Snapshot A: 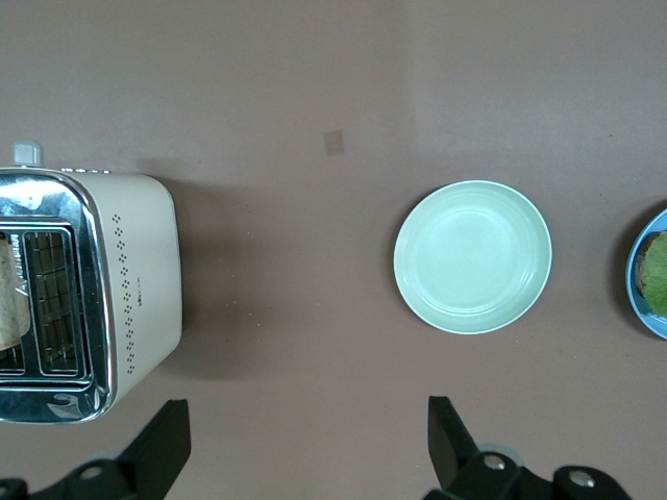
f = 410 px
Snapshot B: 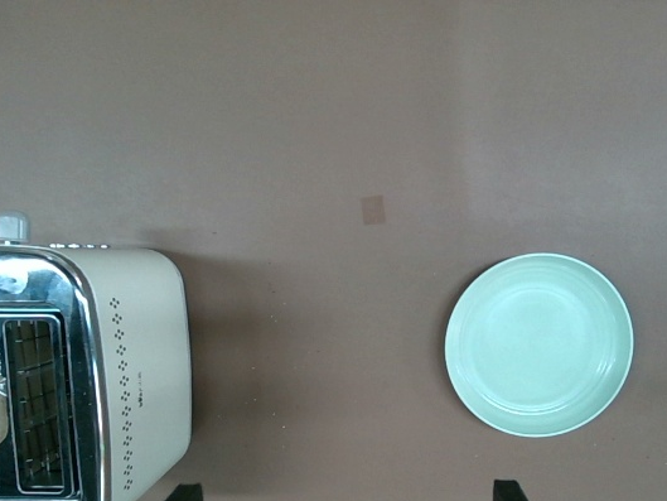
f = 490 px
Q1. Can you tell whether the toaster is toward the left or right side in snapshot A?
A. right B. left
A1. B.

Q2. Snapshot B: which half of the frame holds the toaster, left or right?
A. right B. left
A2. B.

